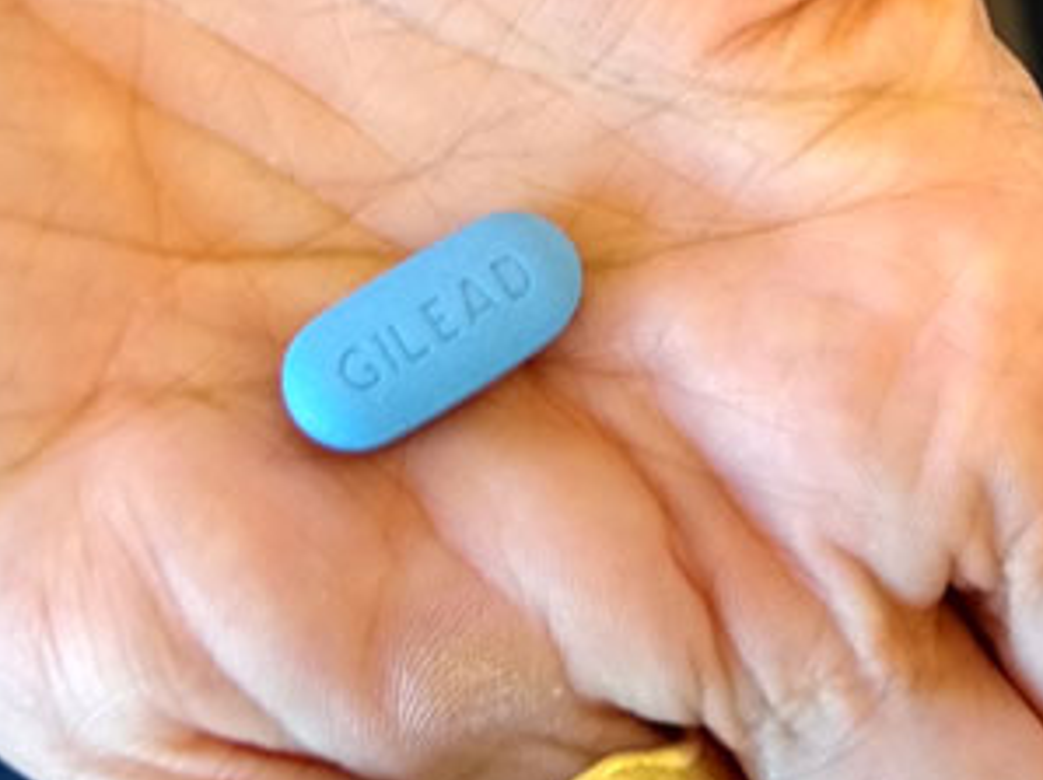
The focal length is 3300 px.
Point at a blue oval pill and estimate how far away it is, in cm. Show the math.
Location: (432, 330)
Endpoints: (292, 417), (572, 243)
Span in the image = √((572 - 292)² + (417 - 243)²) = 330 px
Actual span ≈ 2.0 cm
Depth = focal length · actual span / span in the image = 3300 · 2.0 / 330 = 20.0 cm
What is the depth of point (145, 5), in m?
0.208
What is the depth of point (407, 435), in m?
0.199
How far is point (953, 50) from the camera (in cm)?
21.3
